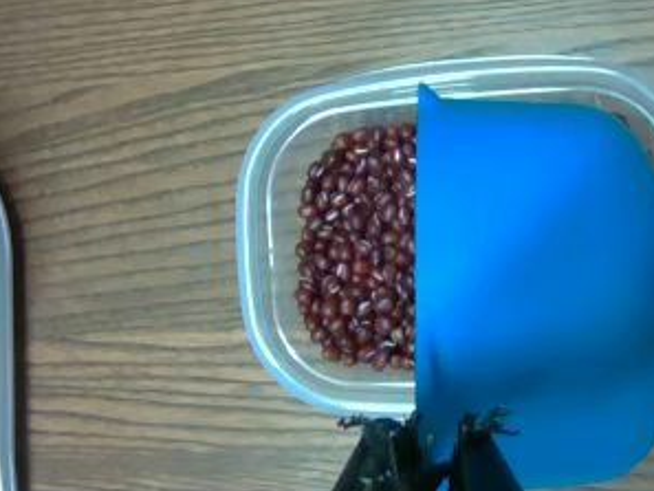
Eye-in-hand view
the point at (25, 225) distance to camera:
0.37 meters
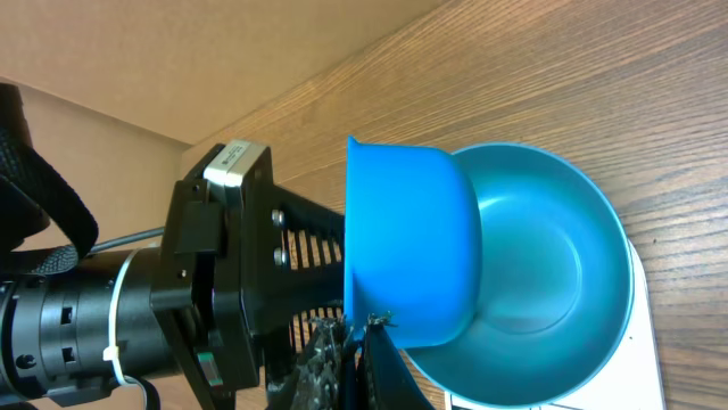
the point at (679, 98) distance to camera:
0.27 meters
